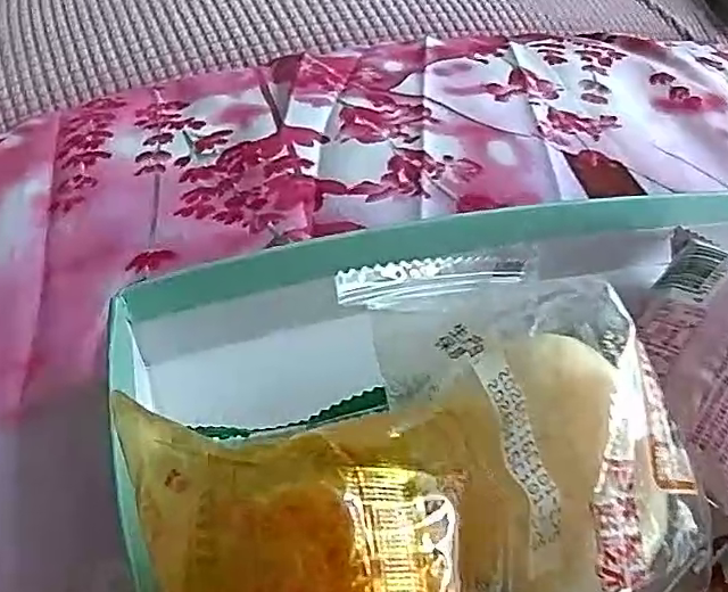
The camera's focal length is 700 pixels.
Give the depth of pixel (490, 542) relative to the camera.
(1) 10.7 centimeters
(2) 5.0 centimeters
1
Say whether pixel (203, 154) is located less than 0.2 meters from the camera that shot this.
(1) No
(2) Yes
1
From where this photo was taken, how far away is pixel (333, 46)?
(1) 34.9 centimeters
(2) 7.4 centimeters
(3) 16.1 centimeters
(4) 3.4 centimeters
1
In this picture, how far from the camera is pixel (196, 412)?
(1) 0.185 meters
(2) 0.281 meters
1
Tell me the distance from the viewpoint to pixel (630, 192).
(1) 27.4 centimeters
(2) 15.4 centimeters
1
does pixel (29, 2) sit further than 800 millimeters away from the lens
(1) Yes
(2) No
2
